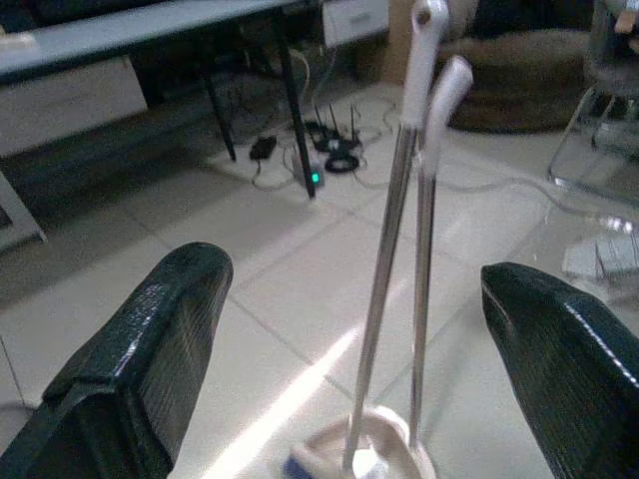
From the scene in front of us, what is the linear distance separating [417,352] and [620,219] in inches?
41.81

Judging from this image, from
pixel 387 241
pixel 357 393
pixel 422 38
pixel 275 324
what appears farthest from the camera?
pixel 275 324

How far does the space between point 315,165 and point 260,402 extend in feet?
3.05

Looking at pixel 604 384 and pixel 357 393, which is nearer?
pixel 604 384

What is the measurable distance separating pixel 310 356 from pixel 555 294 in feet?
3.11

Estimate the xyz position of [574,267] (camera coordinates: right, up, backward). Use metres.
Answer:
(0.685, -0.075, -1.093)

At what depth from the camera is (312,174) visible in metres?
1.56

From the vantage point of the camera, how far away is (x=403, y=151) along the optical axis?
36.9cm

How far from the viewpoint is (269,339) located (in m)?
1.04

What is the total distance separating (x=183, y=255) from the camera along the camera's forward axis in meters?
0.10

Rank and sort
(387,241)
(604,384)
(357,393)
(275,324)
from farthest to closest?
(275,324), (357,393), (387,241), (604,384)

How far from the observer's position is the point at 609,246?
42.61 inches

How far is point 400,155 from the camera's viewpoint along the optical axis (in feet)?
1.22

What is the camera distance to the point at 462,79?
35.5cm

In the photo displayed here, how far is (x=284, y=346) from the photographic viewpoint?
1015 mm

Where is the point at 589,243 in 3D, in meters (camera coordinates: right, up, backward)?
(0.766, -0.011, -1.154)

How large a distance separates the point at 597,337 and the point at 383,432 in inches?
30.54

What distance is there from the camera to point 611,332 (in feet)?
0.21

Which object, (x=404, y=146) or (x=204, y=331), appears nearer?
(x=204, y=331)

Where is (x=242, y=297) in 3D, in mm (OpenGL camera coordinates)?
(-231, -167, -1172)

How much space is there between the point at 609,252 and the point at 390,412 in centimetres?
73.8

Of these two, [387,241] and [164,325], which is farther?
[387,241]

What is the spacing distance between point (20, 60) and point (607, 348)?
117.9 centimetres
